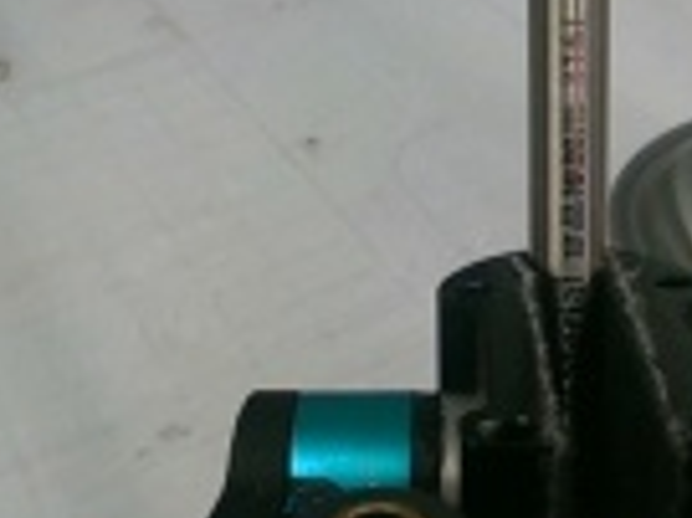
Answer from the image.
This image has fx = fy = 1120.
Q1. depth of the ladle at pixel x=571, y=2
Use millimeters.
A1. 101 millimeters

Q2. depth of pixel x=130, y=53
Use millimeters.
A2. 498 millimeters

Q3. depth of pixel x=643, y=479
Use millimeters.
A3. 82 millimeters

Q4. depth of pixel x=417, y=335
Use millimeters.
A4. 337 millimeters

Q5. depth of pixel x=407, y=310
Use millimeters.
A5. 348 millimeters

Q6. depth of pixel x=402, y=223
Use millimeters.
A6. 383 millimeters

